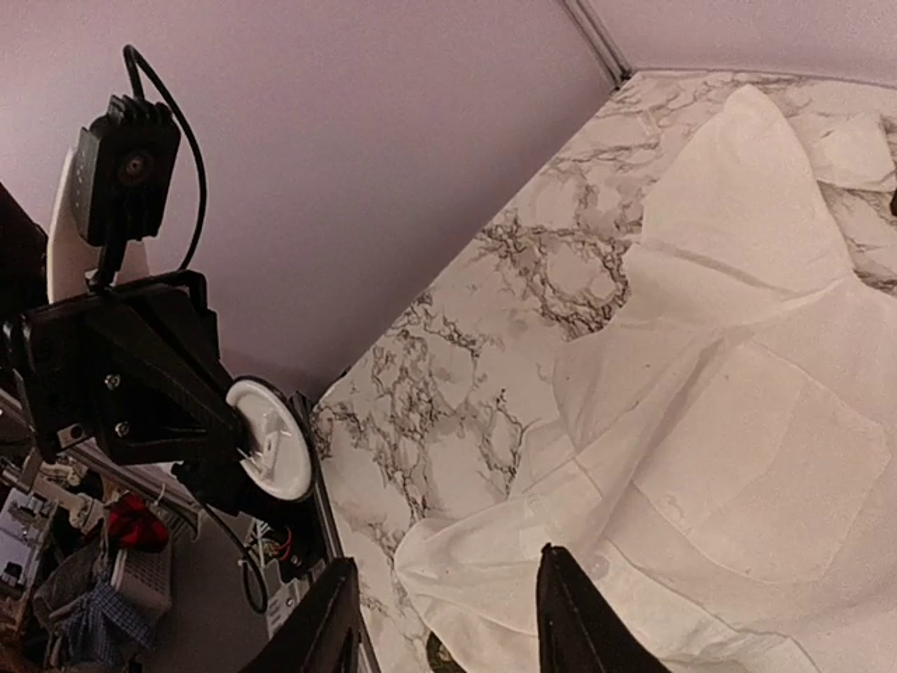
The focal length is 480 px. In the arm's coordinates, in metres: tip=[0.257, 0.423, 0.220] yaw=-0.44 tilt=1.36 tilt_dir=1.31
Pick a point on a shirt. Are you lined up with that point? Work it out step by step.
Shirt: at (729, 435)
Where the gripper would land if lowered vertically: (681, 647)
Offset right in the picture ≈ 0.064 m
Offset up in the picture ≈ 0.089 m
Picture right, in the arm's axes = (cos(yaw), sin(yaw)) = (cos(-0.44), sin(-0.44)) = (0.905, -0.426)
Picture up, in the arm's axes = (-sin(yaw), cos(yaw)) = (0.426, 0.905)
Move = offset right × picture right + offset up × picture up = 0.064 × (0.905, -0.426) + 0.089 × (0.426, 0.905) = (0.096, 0.053) m
Target = tip + move = (0.257, 0.423) + (0.096, 0.053) = (0.353, 0.476) m
Distance to move = √(0.096² + 0.053²) = 0.110 m
Lined up (within 0.02 m)? 0.110 ≥ 0.02, so no
